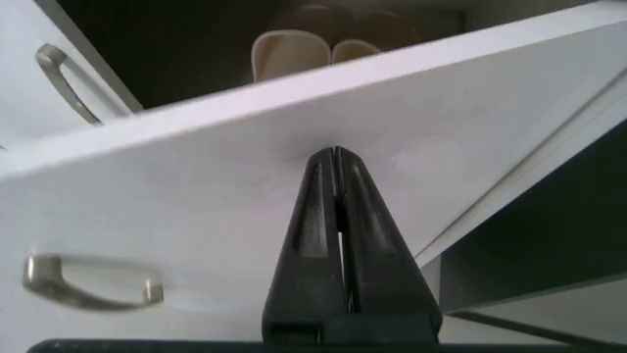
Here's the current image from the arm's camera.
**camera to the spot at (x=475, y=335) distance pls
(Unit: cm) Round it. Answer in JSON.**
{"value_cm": 84}

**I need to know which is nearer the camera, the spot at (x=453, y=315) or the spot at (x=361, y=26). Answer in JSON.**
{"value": "spot at (x=361, y=26)"}

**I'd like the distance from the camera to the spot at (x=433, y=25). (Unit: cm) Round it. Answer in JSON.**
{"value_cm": 44}

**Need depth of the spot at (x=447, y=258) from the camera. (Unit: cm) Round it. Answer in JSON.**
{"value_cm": 87}

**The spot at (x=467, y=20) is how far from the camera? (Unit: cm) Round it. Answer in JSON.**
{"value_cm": 43}

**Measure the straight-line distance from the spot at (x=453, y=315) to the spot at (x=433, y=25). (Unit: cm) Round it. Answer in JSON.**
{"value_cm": 76}

